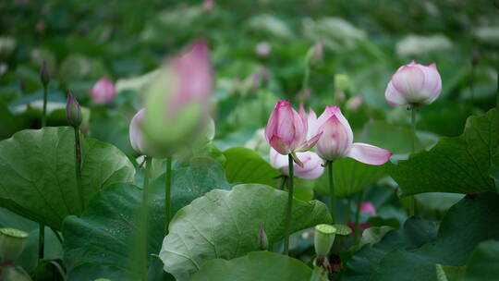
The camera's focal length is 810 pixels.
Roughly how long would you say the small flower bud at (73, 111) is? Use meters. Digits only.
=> 0.06
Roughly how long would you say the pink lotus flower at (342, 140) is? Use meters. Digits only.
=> 0.15
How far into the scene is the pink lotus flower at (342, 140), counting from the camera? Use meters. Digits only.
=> 1.42
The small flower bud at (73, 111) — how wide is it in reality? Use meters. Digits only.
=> 0.03
